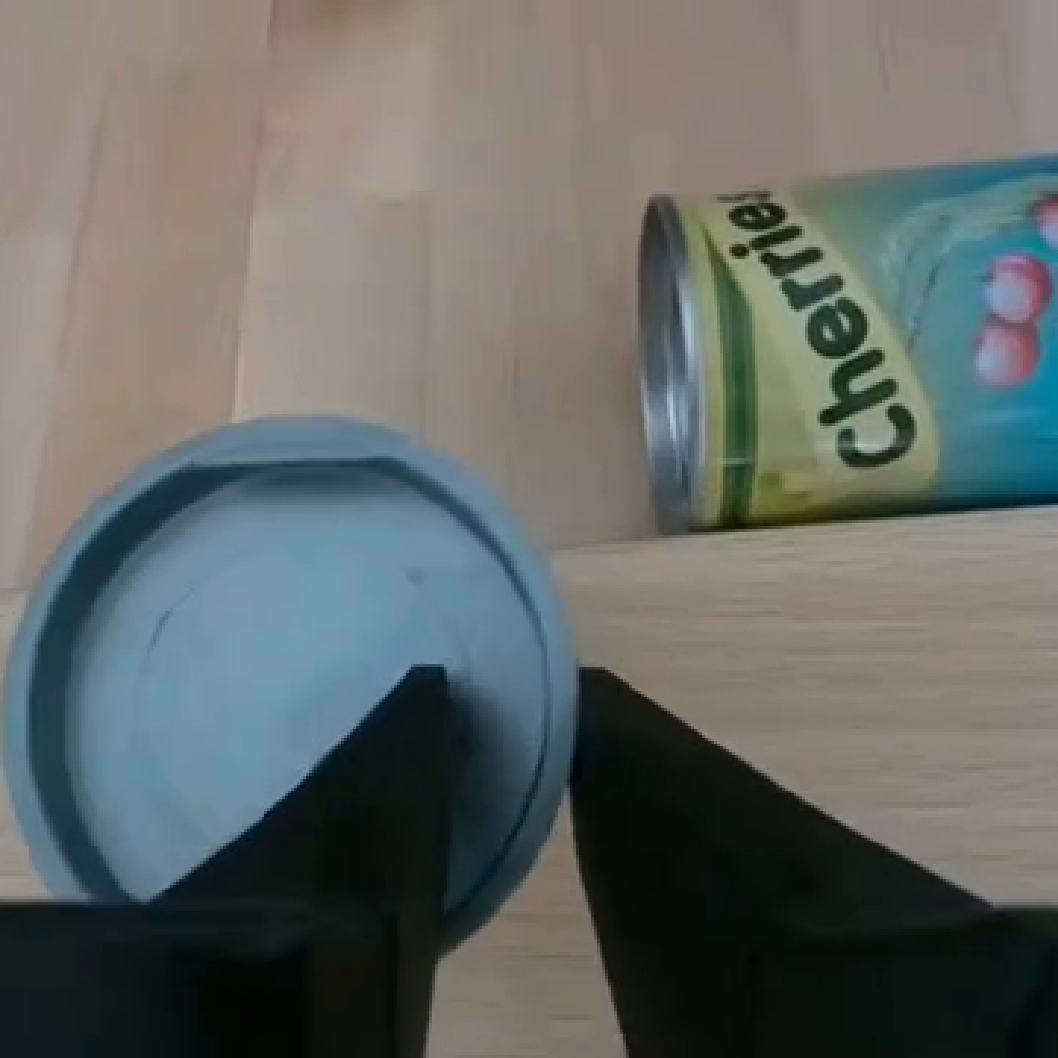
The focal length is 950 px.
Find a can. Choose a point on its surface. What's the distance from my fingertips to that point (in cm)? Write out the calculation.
Where the fingertips would meet: pixel (503, 705), depth ~ 11.0 cm
Can: pixel (1030, 327), depth ~ 14.1 cm
Forward = object depth - fingertip depth = 14.1 - 11.0 = 3.1 cm
Right of the fingertips ~ 8.2 cm
Down from the fingertips ~ -5.1 cm
Distance = sqrt(forward**2 + right**2 + down**2) = sqrt(3.1**2 + 8.2**2 + (-5.1)**2) = 10.1 cm
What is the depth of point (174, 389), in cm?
22.8
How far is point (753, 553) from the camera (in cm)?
15.8
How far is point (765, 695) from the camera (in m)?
0.152
